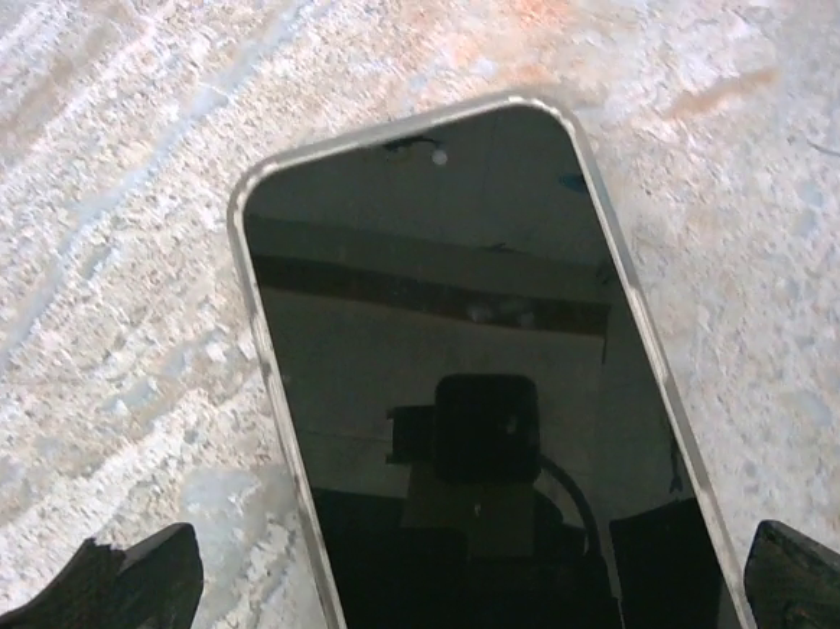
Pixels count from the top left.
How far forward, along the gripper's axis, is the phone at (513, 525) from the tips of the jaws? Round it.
1 centimetre
